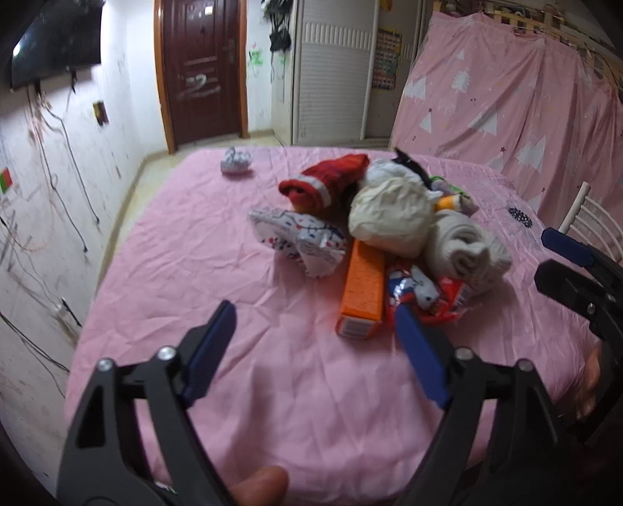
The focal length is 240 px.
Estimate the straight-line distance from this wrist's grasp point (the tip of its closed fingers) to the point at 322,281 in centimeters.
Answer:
4.3

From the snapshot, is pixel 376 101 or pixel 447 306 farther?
pixel 376 101

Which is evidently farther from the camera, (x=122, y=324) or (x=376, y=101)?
(x=376, y=101)

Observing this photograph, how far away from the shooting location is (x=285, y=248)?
6.54 inches

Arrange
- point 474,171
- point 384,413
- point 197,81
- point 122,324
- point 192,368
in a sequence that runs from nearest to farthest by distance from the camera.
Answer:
1. point 192,368
2. point 384,413
3. point 122,324
4. point 474,171
5. point 197,81

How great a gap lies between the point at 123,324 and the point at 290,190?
17.1cm

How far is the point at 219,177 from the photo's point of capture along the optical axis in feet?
0.888

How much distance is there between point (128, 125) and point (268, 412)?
2.480m

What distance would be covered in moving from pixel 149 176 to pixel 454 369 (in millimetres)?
2436

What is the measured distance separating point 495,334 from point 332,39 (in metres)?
2.211

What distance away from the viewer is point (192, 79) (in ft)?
5.614

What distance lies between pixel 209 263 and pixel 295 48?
2.004 metres

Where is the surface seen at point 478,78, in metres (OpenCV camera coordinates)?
(1.031, -1.061, 0.958)

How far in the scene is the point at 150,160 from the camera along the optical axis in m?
2.015

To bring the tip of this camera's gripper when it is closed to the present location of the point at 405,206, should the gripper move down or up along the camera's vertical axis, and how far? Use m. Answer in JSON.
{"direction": "up", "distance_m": 0.061}

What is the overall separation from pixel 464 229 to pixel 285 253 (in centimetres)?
13.1

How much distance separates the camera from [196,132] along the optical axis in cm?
212.6

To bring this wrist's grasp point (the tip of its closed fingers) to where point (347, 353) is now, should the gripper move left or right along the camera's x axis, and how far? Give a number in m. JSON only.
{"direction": "right", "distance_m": 0.020}

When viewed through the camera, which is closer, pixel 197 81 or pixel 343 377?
pixel 343 377

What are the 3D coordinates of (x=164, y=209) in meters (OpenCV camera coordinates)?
(-0.163, -0.040, 0.222)

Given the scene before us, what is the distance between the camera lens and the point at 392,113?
2.226 metres

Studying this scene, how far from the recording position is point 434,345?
0.077 meters

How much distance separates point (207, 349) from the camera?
0.079 m

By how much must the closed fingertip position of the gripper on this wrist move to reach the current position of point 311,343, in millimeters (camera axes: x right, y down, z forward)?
(-2, 24, 6)

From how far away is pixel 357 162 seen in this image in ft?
0.589

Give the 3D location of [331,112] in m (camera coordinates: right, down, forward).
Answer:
(0.150, -1.229, 1.958)

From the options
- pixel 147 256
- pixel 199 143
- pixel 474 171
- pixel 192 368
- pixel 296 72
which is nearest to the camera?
pixel 192 368
